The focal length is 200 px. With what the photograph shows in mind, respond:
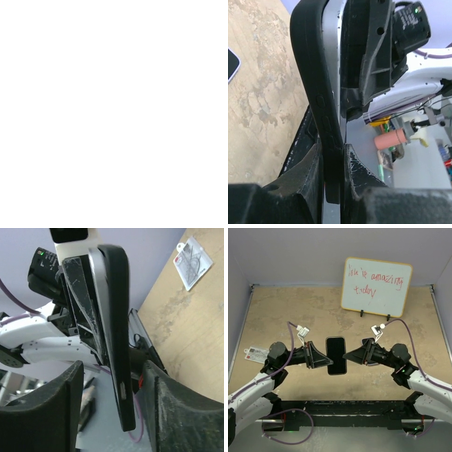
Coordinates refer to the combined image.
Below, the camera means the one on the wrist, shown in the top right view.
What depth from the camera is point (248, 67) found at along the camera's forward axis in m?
0.401

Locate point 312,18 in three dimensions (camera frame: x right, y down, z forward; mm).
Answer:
(-9, -32, 69)

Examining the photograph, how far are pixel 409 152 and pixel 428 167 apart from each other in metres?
0.354

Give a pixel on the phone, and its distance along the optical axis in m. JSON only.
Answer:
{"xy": [333, 56], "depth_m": 0.078}

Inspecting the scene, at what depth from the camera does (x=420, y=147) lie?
296.1cm

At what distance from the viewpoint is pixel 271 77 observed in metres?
0.451

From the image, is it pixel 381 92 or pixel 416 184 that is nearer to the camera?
pixel 381 92

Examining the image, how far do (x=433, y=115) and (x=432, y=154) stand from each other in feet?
7.273

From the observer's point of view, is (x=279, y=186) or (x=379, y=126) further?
(x=379, y=126)

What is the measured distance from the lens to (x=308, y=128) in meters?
0.485

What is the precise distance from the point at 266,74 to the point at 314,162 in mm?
384

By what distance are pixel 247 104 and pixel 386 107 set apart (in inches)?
23.69

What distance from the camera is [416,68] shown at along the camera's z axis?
384 millimetres

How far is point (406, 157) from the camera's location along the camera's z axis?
2950mm

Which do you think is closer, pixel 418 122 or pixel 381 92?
pixel 381 92

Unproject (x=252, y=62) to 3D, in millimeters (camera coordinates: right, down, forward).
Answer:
(-179, -102, 415)

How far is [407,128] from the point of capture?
145.7 cm

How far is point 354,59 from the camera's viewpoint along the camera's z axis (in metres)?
0.221
